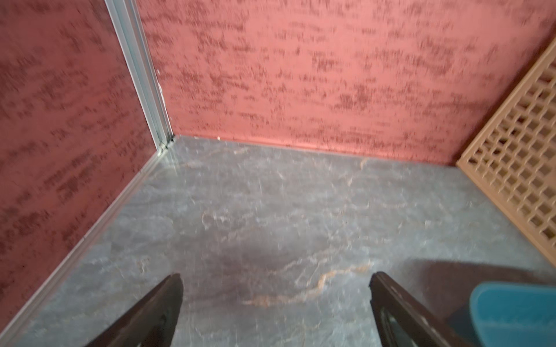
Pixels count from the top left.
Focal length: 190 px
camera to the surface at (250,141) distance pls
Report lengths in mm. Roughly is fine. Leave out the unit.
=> 493
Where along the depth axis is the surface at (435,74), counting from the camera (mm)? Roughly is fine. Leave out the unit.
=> 371
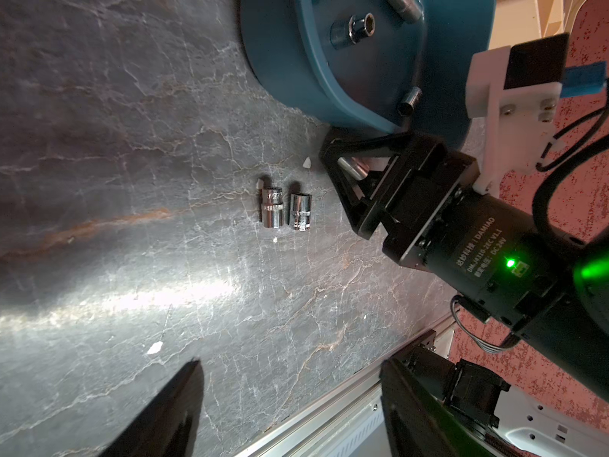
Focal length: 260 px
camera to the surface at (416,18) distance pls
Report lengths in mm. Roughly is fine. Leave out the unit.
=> 250
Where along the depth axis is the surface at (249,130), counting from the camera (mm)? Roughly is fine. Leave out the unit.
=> 164
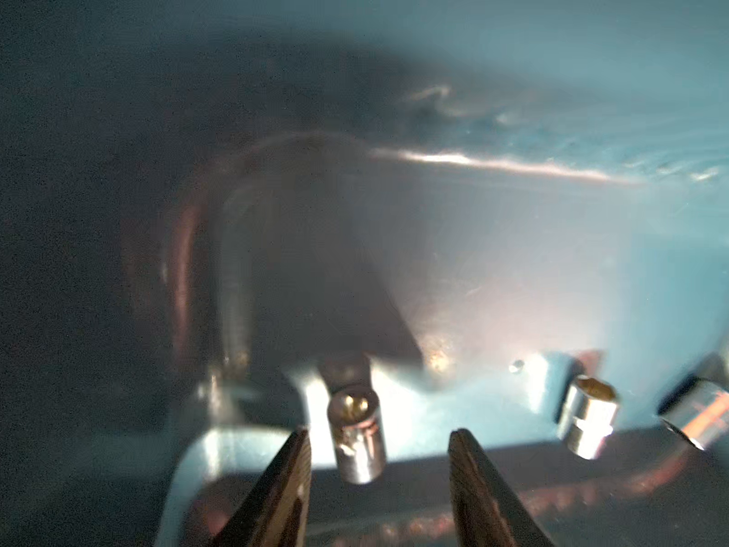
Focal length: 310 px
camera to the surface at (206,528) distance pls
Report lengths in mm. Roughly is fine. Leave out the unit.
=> 100
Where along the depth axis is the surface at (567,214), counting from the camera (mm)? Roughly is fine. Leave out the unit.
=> 93
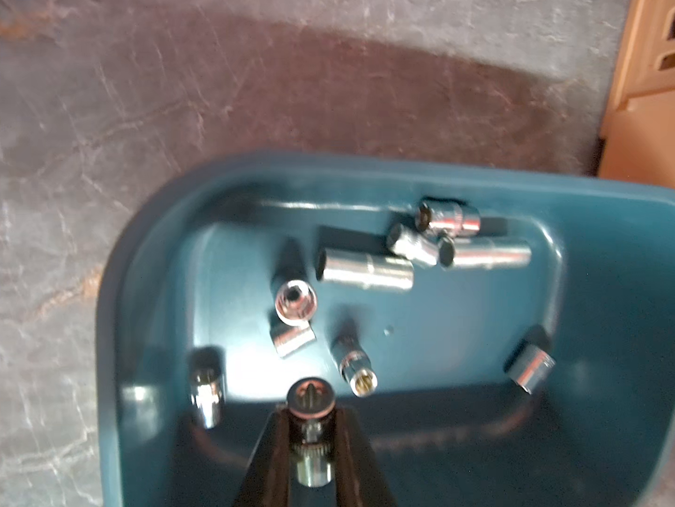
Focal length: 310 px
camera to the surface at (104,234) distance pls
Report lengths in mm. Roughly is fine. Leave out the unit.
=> 134
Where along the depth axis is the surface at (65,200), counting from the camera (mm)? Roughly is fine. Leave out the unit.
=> 127
